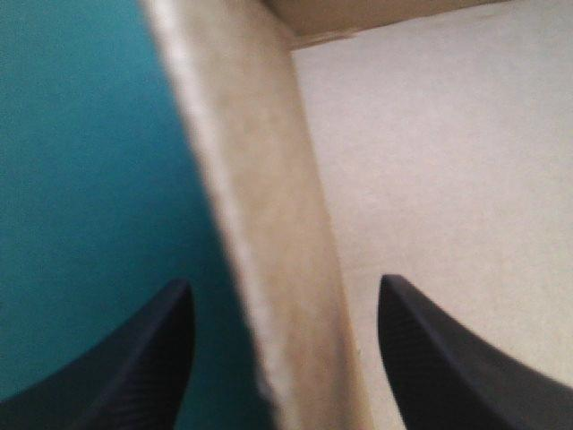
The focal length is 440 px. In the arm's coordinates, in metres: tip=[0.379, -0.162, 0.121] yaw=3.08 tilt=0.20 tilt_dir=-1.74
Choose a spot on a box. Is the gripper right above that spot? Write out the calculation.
Box: at (367, 148)
Where the gripper would land: (284, 266)
Error right in the picture ≈ 0.029 m
Error up in the picture ≈ 0.041 m
Picture right, in the arm's axes = (cos(yaw), sin(yaw)) = (cos(3.08), sin(3.08)) = (-0.998, 0.062)
Picture up, in the arm's axes = (-sin(yaw), cos(yaw)) = (-0.062, -0.998)
Move = error right * picture right + error up * picture up = 0.029 * (-0.998, 0.062) + 0.041 * (-0.062, -0.998) = (-0.031, -0.039) m
New position = tip + move = (0.379, -0.162) + (-0.031, -0.039) = (0.348, -0.201) m
Distance to move = sqrt((-0.031)^2 + (-0.039)^2) = 0.050 m
Lined up (within 0.02 m)? 0.050 >= 0.02, so no
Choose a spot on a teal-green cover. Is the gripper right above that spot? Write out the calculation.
Teal-green cover: at (106, 219)
Where the gripper would land: (284, 266)
Error right in the picture ≈ -0.060 m
Error up in the picture ≈ 0.019 m
Picture right, in the arm's axes = (cos(yaw), sin(yaw)) = (cos(3.08), sin(3.08)) = (-0.998, 0.062)
Picture up, in the arm's axes = (-sin(yaw), cos(yaw)) = (-0.062, -0.998)
Move = error right * picture right + error up * picture up = -0.060 * (-0.998, 0.062) + 0.019 * (-0.062, -0.998) = (0.059, -0.023) m
New position = tip + move = (0.379, -0.162) + (0.059, -0.023) = (0.438, -0.185) m
Distance to move = sqrt(0.059^2 + (-0.023)^2) = 0.063 m
Lined up (within 0.02 m)? 0.063 >= 0.02, so no
